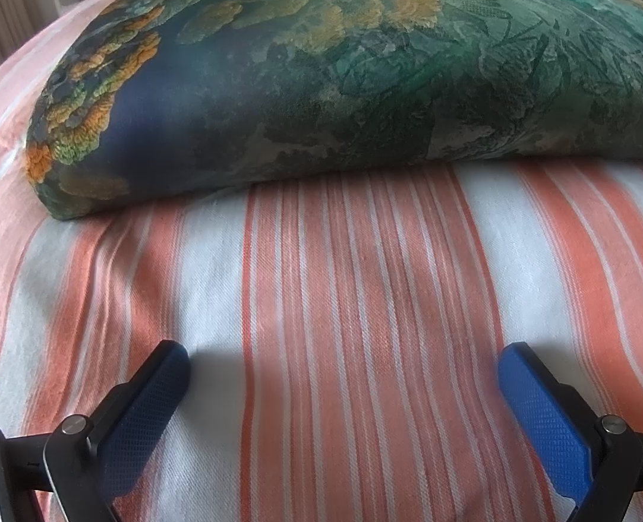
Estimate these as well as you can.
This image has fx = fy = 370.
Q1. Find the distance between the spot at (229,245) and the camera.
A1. 12.5 cm

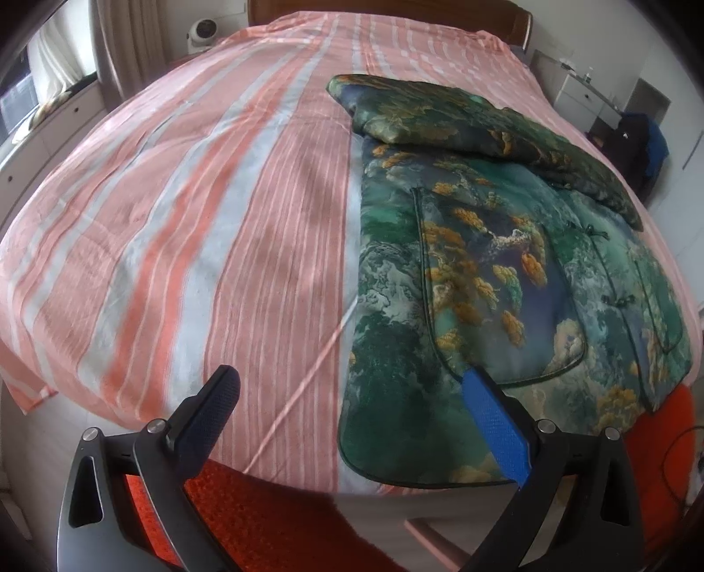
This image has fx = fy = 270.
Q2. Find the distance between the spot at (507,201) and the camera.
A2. 21.2 cm

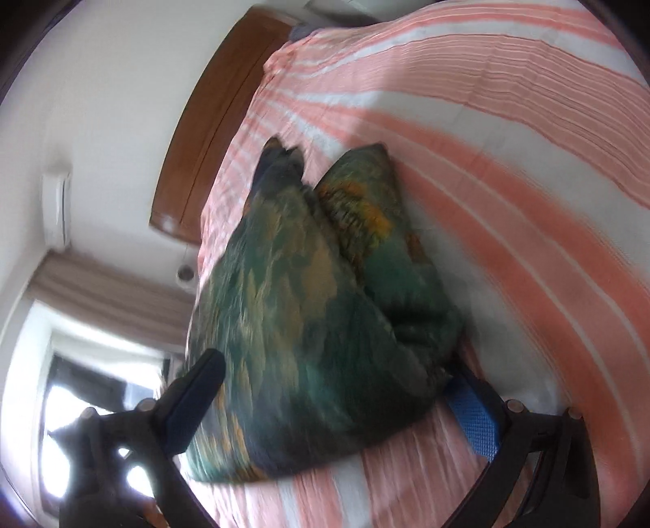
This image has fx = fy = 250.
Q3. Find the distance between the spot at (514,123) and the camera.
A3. 8.7 cm

